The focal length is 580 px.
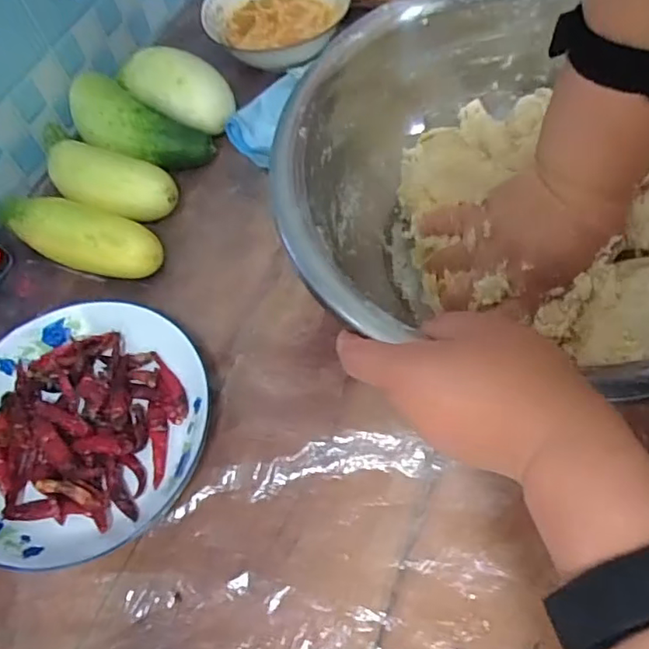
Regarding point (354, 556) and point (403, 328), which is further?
point (354, 556)

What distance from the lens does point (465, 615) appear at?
334 mm

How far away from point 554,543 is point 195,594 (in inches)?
8.91

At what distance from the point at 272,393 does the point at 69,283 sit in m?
0.199

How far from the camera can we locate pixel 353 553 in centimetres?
35.8

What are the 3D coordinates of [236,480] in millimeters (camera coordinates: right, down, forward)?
(-58, 104, 381)

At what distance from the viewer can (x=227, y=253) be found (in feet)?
1.564

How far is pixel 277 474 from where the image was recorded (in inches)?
14.91

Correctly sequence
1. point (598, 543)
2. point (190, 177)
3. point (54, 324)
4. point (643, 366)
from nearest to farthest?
point (598, 543) → point (643, 366) → point (54, 324) → point (190, 177)

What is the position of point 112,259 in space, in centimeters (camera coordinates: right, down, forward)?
(-16.2, -4.9, 44.3)

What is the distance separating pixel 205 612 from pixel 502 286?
0.268m

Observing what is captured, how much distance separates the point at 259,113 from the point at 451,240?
0.246 meters

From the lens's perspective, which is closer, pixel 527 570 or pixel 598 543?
pixel 598 543

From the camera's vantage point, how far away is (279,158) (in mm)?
373

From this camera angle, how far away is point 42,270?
478mm

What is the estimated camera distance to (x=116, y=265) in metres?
0.445

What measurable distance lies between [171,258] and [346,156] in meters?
0.163

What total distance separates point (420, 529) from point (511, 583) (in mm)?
61

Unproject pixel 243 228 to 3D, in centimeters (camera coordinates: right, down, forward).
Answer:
(-6.8, -8.0, 48.4)

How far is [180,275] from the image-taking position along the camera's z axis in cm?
46.5

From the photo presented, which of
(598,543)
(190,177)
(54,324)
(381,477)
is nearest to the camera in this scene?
(598,543)

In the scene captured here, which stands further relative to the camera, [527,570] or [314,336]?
[314,336]

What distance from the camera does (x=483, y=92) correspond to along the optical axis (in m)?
0.478
